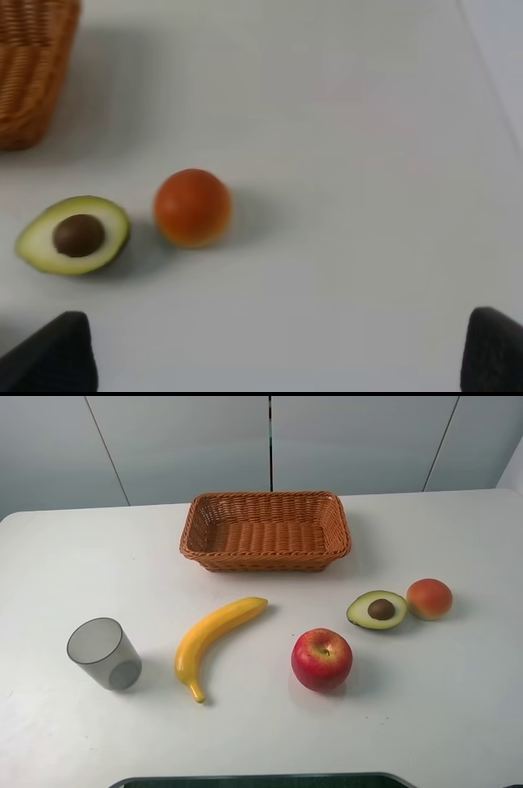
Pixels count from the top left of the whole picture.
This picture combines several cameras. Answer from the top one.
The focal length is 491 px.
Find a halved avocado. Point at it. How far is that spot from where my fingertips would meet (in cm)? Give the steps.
Where the fingertips would meet: at (278, 325), depth: about 12.0 cm
Halved avocado: at (73, 235), depth: about 38.2 cm
Ahead = object depth - fingertip depth = 38.2 - 12.0 = 26.2 cm
Right of the fingertips: about -14.8 cm
Down from the fingertips: about -0.3 cm
Total distance = sqrt(ahead^2 + right^2 + down^2) = sqrt(26.2^2 + (-14.8)^2 + (-0.3)^2) = 30.1 cm
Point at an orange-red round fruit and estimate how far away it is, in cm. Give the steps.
Location: (192, 207)
Edges: (164, 236), (221, 180)
Size in pixels = sqrt((221 - 164)^2 + (236 - 180)^2) = 80 px
Actual size: about 6.6 cm
Depth = focal length * actual size / size in pixels = 491 * 6.6 / 80 = 40.5 cm
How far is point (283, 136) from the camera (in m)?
0.492
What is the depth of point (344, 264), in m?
0.421
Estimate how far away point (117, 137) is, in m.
0.486
